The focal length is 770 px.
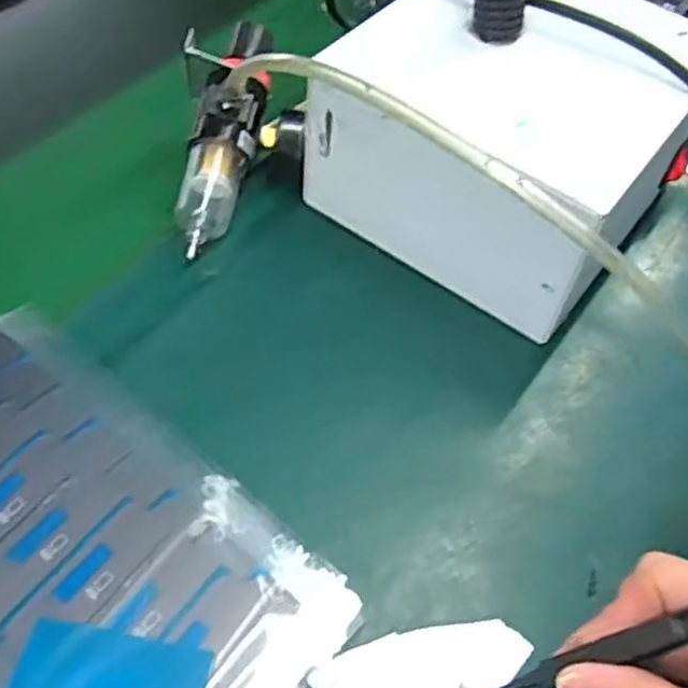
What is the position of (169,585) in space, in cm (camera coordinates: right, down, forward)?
(-7.1, 9.8, 31.7)

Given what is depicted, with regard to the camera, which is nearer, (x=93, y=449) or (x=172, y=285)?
(x=93, y=449)

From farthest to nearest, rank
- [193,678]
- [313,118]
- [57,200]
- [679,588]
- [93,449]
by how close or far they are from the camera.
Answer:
[57,200]
[313,118]
[93,449]
[193,678]
[679,588]

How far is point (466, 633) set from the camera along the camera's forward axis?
326mm

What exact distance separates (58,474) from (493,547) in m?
0.199

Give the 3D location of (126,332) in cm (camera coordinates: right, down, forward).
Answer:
(-11.0, -0.6, 39.3)

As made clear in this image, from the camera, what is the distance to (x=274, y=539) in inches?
13.26

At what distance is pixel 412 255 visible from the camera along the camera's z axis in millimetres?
443

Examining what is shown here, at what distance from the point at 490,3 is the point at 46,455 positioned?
31.7 cm

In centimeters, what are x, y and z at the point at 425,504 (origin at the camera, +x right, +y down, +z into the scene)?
(4.0, 7.7, 37.2)

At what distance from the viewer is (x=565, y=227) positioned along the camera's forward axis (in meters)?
0.325

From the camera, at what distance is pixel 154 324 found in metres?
0.404

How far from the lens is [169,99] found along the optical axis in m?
0.557

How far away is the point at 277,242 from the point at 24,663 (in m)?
0.254

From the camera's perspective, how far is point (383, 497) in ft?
1.221

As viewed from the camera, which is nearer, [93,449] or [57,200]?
[93,449]

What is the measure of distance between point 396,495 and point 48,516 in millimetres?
157

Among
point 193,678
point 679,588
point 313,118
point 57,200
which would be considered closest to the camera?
point 679,588

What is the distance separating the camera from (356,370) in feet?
1.357

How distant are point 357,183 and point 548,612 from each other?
243mm

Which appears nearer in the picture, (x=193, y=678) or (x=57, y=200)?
(x=193, y=678)

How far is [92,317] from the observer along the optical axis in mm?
398

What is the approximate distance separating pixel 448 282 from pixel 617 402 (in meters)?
0.112
